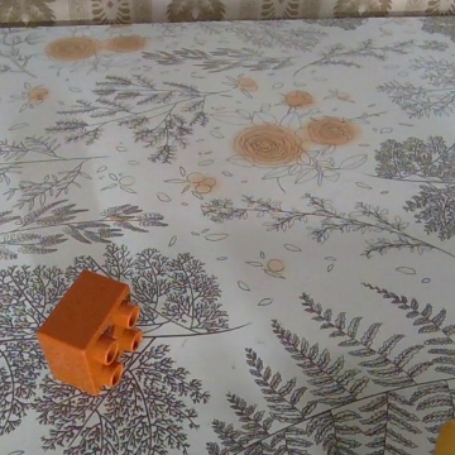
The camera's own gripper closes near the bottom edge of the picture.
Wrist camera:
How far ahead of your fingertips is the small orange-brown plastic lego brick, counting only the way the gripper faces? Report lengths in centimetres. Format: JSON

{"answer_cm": 7}

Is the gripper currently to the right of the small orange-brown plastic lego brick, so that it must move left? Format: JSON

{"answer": true}

